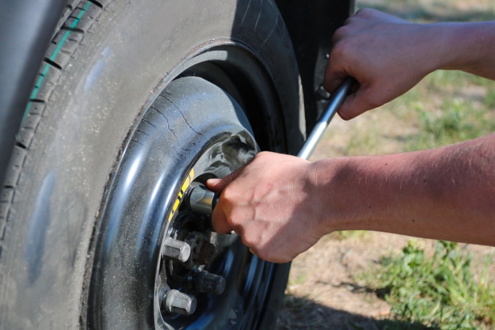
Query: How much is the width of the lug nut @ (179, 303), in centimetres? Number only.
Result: 2.1
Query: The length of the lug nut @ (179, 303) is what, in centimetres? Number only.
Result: 3.3
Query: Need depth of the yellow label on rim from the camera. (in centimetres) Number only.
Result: 84.1
